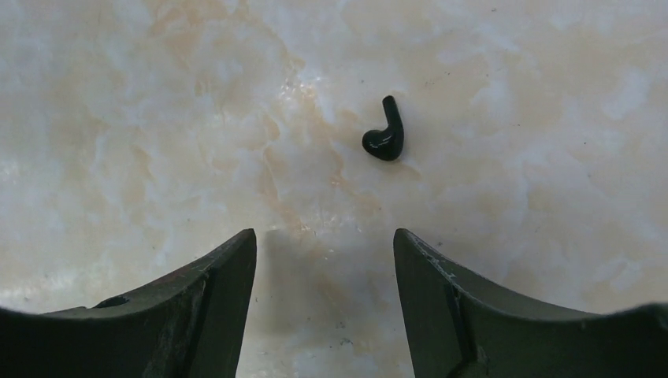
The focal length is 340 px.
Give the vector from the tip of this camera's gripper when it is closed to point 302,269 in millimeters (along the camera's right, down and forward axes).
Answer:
(-11, 16, 10)

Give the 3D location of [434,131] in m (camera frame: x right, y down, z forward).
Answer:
(0.047, -0.028, 0.161)

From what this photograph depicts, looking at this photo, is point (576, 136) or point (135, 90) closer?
point (576, 136)

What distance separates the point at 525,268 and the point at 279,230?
0.113m

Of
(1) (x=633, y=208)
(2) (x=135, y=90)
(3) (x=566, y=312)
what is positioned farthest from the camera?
(2) (x=135, y=90)

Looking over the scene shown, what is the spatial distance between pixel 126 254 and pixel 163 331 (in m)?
0.125

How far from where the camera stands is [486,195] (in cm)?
15.5

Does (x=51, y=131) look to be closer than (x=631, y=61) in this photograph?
No

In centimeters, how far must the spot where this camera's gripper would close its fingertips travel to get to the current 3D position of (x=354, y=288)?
2.8

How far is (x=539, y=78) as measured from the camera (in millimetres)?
159

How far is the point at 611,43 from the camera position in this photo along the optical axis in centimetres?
15.7

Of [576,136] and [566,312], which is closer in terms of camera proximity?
[566,312]

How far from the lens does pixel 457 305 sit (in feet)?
0.254

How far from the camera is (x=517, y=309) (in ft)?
0.219

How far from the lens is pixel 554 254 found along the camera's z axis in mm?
148

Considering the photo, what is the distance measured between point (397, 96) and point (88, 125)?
164 mm

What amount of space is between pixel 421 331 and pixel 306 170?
0.089 m

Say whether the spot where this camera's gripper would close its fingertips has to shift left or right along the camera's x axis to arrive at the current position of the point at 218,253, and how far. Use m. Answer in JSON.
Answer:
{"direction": "left", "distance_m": 0.034}

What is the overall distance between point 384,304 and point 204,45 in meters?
0.160

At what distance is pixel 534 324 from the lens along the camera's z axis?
0.158 ft

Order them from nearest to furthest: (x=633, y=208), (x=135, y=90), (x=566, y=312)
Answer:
(x=566, y=312), (x=633, y=208), (x=135, y=90)

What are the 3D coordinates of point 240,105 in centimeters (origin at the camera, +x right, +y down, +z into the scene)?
(-4.8, -4.3, 17.3)

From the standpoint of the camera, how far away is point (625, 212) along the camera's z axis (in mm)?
147

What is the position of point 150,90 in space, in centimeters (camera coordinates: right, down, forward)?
(-9.7, -5.3, 17.9)

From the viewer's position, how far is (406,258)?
0.417 ft

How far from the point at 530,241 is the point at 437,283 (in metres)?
0.084

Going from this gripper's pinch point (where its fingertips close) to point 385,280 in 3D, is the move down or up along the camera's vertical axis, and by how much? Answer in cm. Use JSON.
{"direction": "down", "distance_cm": 2.0}
